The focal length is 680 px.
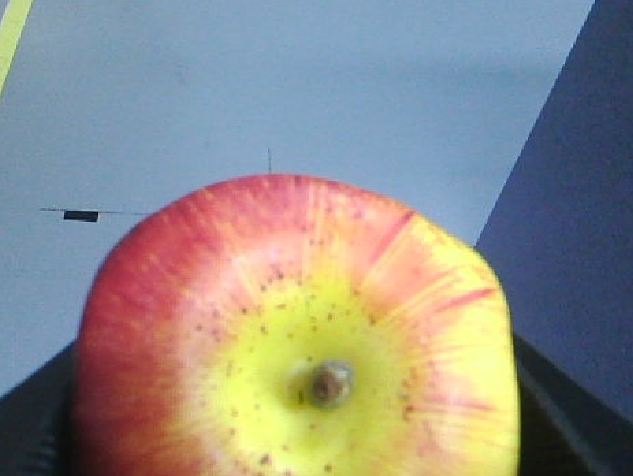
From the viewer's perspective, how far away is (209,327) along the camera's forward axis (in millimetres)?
96

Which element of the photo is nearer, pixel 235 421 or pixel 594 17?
pixel 235 421

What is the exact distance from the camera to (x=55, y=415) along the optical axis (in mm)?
91

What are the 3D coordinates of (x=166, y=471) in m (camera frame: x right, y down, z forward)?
(-0.020, 0.030, 0.090)

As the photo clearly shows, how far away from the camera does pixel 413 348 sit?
98 millimetres

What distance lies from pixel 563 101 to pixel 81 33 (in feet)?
3.738

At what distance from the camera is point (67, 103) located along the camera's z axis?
1.410m

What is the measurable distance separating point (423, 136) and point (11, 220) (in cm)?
82.5

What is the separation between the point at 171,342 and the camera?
3.74 inches

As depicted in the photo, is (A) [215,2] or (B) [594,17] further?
(A) [215,2]

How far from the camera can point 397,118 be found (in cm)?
142.9

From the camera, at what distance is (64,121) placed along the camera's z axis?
4.543ft

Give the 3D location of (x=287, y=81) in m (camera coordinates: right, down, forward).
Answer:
(-0.064, -0.346, 1.471)

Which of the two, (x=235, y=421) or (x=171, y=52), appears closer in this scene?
(x=235, y=421)

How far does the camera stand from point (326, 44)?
1.538m

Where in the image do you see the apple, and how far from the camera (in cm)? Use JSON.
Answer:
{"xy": [300, 376], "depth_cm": 9.7}

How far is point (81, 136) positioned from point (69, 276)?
32.7cm

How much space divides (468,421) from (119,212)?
4.082 ft
